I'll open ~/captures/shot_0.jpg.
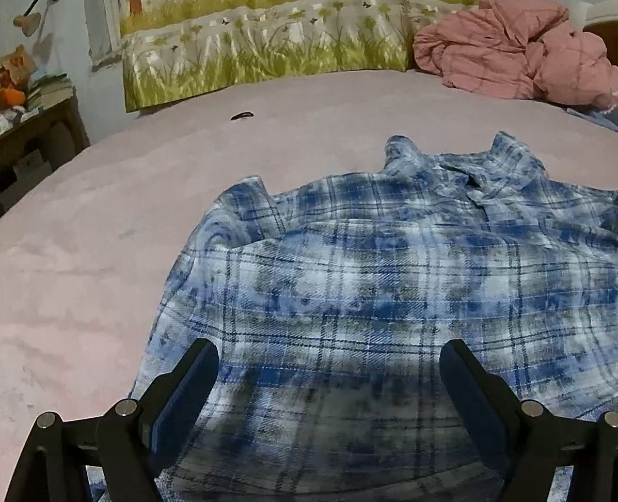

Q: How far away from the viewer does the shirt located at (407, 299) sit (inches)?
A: About 6.3 inches
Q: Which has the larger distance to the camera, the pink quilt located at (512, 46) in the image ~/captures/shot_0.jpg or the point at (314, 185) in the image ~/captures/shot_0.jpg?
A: The pink quilt located at (512, 46) in the image ~/captures/shot_0.jpg
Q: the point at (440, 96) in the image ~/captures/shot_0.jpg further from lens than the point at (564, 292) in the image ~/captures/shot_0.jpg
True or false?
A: True
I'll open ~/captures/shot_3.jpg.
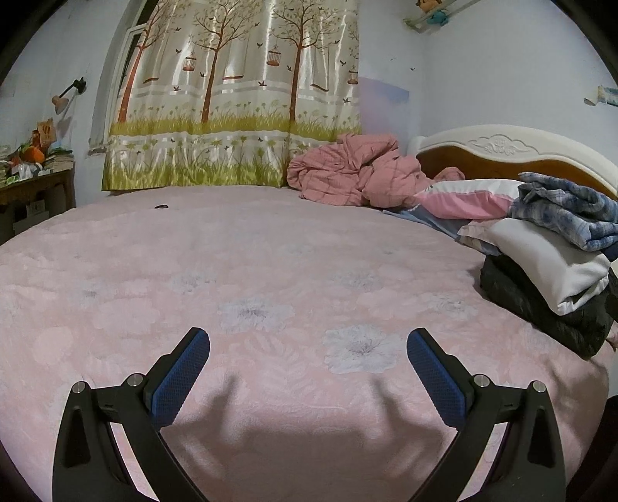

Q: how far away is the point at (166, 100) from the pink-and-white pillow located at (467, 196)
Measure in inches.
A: About 59.2 inches
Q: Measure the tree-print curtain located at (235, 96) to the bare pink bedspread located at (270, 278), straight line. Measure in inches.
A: About 48.3 inches
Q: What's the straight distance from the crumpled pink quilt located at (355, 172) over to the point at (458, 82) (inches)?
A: About 38.9 inches
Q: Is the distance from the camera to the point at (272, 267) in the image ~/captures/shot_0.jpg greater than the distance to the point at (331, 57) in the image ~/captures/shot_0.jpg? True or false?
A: False
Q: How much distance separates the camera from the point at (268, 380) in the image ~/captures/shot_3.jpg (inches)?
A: About 6.5 inches
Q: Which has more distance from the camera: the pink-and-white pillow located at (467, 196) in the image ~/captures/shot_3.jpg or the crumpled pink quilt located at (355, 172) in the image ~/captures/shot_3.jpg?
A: The crumpled pink quilt
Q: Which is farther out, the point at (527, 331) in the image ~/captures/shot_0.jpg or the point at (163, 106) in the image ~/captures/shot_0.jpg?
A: The point at (163, 106) in the image ~/captures/shot_0.jpg
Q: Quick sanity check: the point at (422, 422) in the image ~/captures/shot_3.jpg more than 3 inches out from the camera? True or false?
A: True
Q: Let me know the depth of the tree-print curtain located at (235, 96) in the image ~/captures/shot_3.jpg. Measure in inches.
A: About 41.1 inches
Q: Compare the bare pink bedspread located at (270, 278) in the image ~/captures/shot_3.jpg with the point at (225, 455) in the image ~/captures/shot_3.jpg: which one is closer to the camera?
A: The point at (225, 455) in the image ~/captures/shot_3.jpg
